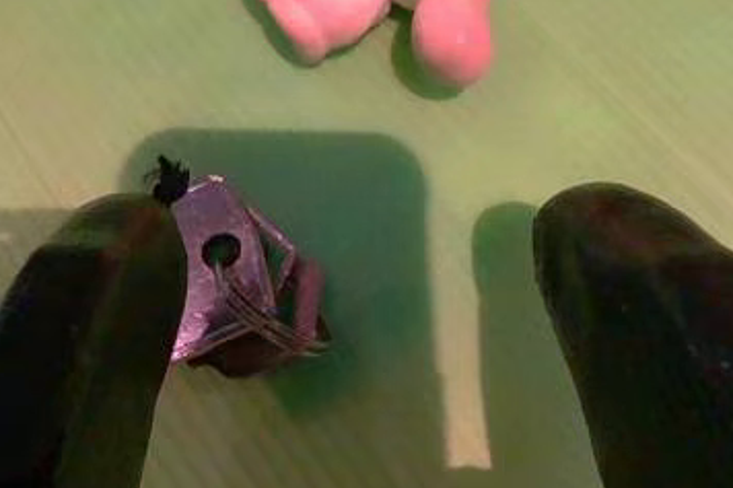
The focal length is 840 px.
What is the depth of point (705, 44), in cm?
13.6
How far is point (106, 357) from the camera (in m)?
0.072
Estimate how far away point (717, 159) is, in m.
0.127
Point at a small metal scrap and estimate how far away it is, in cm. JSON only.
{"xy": [254, 318], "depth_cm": 11.4}
